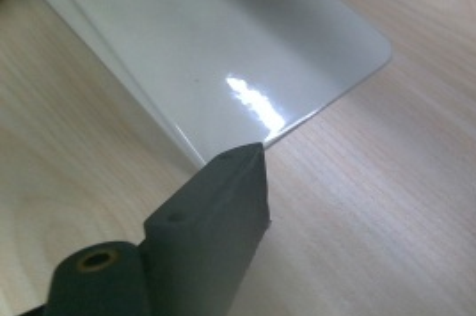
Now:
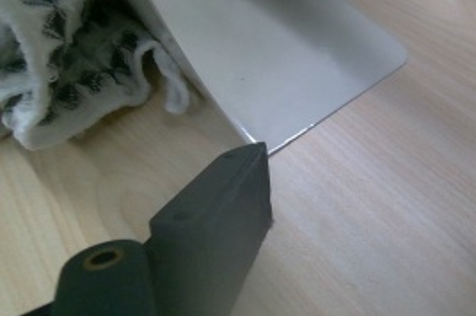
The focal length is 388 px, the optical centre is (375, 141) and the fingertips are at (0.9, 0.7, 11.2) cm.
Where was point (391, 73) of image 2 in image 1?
[371, 74]
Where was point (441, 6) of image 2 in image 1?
out of view
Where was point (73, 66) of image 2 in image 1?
out of view
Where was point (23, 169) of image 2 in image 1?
out of view
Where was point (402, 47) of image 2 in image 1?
[386, 41]
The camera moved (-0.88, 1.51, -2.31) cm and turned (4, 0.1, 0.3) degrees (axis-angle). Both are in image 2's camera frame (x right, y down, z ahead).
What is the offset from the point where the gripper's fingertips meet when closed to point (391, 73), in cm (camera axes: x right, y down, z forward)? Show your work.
In image 1: (371, 74)
Lens distortion: small
Corrected for the turn = (371, 74) rotated by (-4, -0.1, -0.3) degrees = (370, 102)
Parallax in y = 102 - 73 = 29 px
Pixels from centre = 102 - 141 = -39 px
Depth = (focal length * move down - pixels from centre * move ahead) / parallax = (388 * 1.51 - (-39) * (-2.31)) / 29 = (585.88 - 90.09) / 29 = 495.79 / 29 = 17.1 cm
Right of the camera = (x - centre x) * depth / focal length = (391 - 375) * 17.1 / 388 = 0.7 cm
Down from the camera = (y - centre y) * depth / focal length = (73 - 141) * 17.1 / 388 = -3.0 cm
From the fingertips = (right, down, depth) - fingertips = (0.7, -3.0, 17.1) - (0.9, 0.7, 11.2) = (-0.2, -3.7, 5.9) cm
Would closing now pinch that exact spot? no
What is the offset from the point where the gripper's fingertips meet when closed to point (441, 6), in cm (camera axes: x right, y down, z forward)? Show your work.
In image 1: out of view, so can't triangulate
Depth: about 19.9 cm
Right of the camera = (x - centre x) * depth / focal length = (441 - 375) * 19.9 / 388 = 3.4 cm
Down from the camera = (y - centre y) * depth / focal length = (6 - 141) * 19.9 / 388 = -6.9 cm
From the fingertips = (right, down, depth) - fingertips = (3.4, -6.9, 19.9) - (0.9, 0.7, 11.2) = (2.5, -7.6, 8.7) cm
Would closing now pinch that exact spot? no
